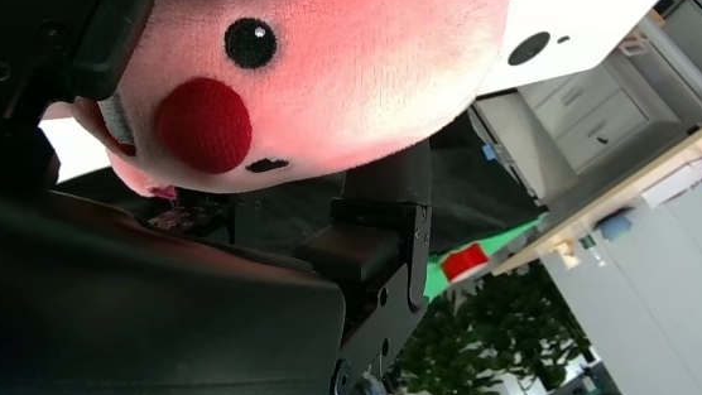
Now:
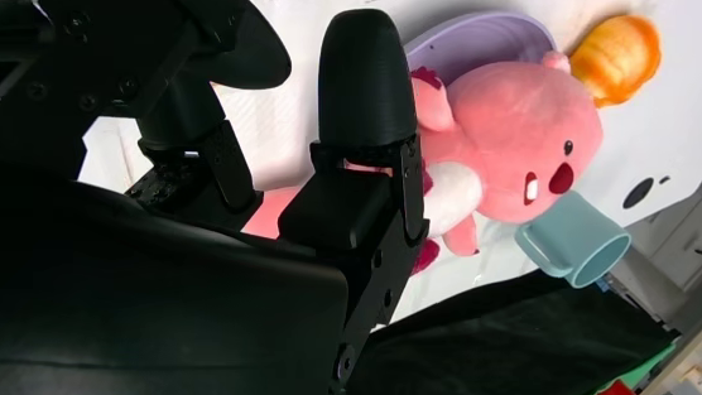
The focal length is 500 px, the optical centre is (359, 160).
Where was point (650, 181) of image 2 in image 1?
[546, 36]
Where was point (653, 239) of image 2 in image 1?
[563, 122]
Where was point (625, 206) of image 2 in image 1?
[511, 62]
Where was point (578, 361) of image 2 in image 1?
[440, 222]
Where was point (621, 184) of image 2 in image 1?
[507, 32]
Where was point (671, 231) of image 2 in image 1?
[582, 116]
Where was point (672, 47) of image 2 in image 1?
out of view
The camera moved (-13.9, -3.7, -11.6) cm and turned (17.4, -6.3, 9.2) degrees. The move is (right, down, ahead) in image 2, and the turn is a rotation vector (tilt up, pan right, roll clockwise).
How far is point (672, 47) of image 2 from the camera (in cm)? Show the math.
Same point in image 1: out of view, so can't triangulate
Estimated depth ≈ 50.7 cm
